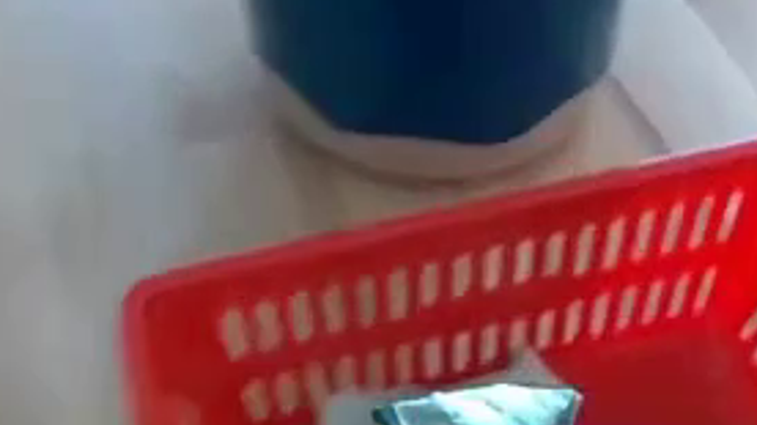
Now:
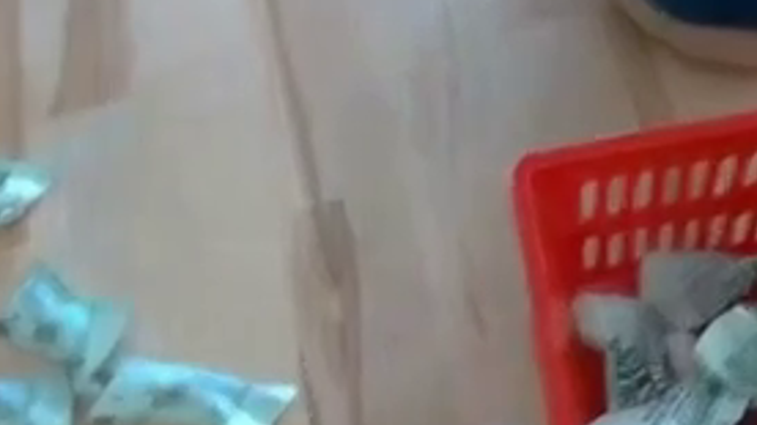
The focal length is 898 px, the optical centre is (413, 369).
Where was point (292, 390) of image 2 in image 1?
out of view
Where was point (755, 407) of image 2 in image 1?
out of view
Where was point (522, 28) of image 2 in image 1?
[181, 152]
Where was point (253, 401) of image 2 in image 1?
out of view
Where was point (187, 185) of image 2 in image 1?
out of view
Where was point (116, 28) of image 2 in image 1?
out of view
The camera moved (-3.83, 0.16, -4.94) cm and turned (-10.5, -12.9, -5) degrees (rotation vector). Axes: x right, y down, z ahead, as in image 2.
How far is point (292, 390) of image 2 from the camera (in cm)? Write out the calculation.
In image 1: out of view, so can't triangulate
Depth by eye ≈ 27.2 cm
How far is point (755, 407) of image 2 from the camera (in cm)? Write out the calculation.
In image 1: out of view, so can't triangulate
Depth by eye ≈ 22.7 cm
